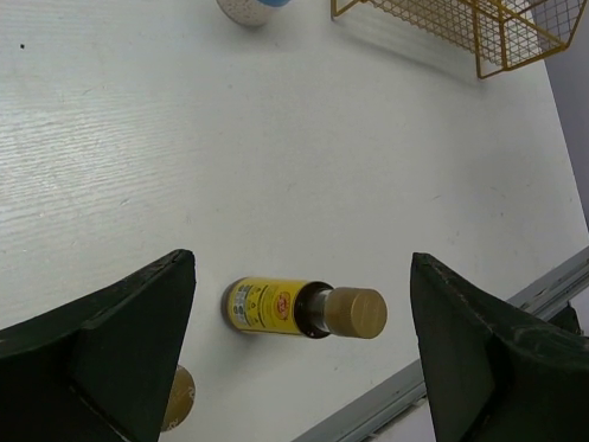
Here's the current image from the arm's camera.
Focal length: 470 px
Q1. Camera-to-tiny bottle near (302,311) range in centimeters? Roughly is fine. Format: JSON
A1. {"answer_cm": 29}

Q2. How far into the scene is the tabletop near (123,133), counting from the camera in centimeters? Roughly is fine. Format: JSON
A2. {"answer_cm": 35}

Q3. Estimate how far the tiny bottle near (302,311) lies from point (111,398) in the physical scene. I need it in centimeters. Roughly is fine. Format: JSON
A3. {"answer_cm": 20}

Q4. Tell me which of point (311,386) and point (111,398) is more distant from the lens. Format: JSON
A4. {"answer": "point (311,386)"}

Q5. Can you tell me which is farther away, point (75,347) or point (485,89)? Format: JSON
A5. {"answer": "point (485,89)"}

